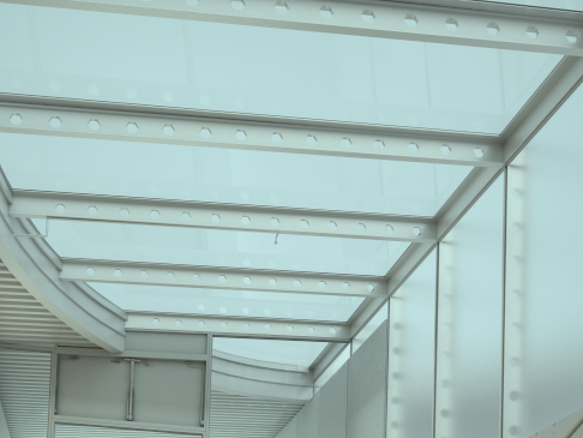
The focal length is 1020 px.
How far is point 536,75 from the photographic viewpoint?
29.3 feet

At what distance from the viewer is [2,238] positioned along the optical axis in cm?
1018

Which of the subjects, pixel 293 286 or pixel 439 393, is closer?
pixel 439 393

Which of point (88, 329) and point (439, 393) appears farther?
point (88, 329)

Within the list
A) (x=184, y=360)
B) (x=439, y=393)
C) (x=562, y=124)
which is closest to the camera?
(x=562, y=124)

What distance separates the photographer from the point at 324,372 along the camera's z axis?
1412cm

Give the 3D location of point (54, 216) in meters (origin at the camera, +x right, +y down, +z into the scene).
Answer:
(-2.28, -0.01, 10.53)

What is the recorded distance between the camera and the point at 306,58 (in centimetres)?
862

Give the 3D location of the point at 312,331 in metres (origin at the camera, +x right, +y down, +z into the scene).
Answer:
(0.30, 1.49, 14.77)

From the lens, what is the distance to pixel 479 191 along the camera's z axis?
10272mm

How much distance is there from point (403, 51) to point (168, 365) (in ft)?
21.1

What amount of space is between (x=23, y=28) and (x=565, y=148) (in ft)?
13.4

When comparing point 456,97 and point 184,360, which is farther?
point 184,360

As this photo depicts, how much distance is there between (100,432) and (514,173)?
6374 mm

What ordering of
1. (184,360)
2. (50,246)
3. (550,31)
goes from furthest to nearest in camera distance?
(184,360)
(50,246)
(550,31)

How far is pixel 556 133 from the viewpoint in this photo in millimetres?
8841

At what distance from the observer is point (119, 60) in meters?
8.57

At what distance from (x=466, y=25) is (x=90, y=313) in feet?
21.2

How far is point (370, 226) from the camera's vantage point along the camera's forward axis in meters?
11.2

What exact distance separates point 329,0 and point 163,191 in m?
3.26

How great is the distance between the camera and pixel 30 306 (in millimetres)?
12075

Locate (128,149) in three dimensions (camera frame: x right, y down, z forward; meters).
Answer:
(-1.42, -0.56, 9.82)

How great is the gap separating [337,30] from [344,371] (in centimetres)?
705
